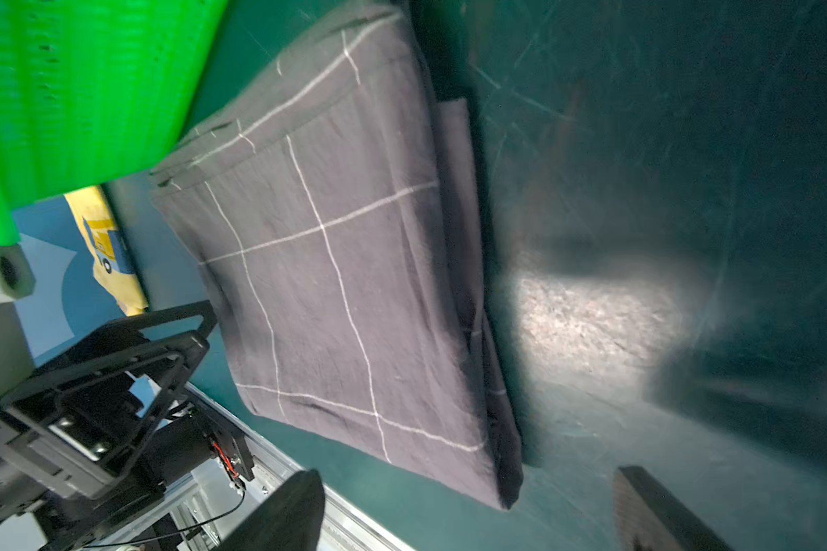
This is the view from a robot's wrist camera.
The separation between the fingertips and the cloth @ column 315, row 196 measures 12.3 centimetres.
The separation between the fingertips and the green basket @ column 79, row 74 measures 23.4 centimetres.
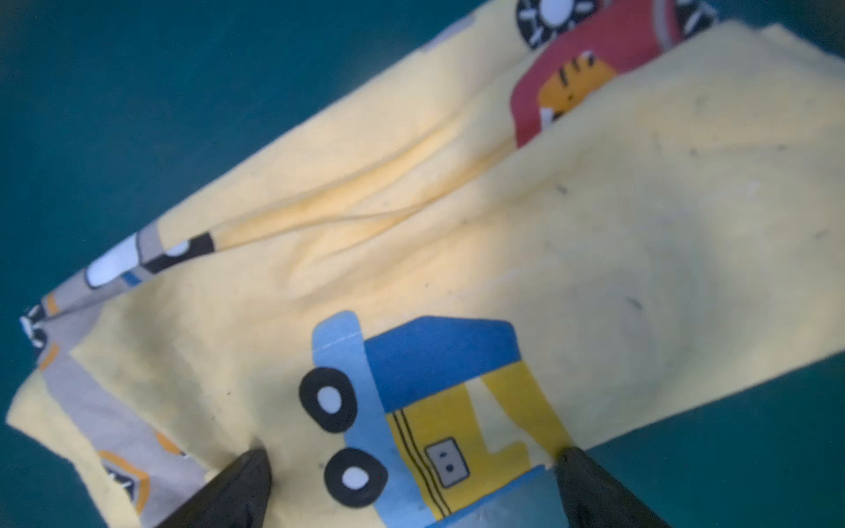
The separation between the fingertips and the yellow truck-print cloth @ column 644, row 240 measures 8.6 centimetres.
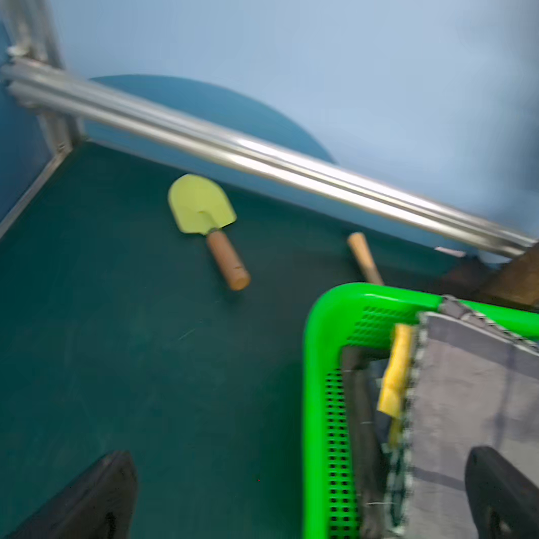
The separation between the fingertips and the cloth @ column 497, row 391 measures 28.1 centimetres.
